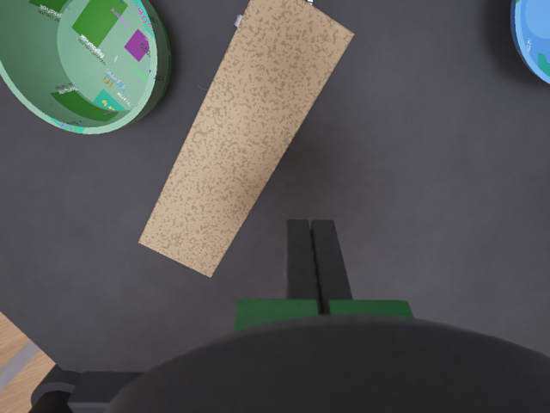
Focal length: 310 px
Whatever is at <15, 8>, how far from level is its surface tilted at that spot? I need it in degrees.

86°

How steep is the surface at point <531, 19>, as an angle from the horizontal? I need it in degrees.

1°

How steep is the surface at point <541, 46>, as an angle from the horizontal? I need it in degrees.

46°

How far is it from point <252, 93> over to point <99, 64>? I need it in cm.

17.9 centimeters

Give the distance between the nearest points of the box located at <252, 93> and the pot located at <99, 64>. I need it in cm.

4.6 centimeters

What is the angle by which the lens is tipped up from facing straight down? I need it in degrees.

21°

